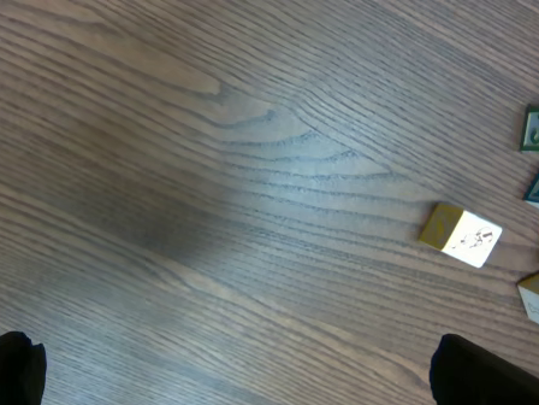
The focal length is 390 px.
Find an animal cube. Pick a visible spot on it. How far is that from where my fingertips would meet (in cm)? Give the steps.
Where the fingertips would meet: pixel (220, 356), depth ~ 9.5 cm
Animal cube: pixel (458, 233), depth ~ 25.0 cm
Ahead = object depth - fingertip depth = 25.0 - 9.5 = 15.5 cm
Right of the fingertips ~ 15.2 cm
Down from the fingertips ~ -2.4 cm
Total distance = sqrt(ahead**2 + right**2 + down**2) = sqrt(15.5**2 + 15.2**2 + (-2.4)**2) = 21.8 cm
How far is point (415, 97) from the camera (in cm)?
26.4
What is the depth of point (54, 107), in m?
0.251
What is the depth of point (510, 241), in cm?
28.7
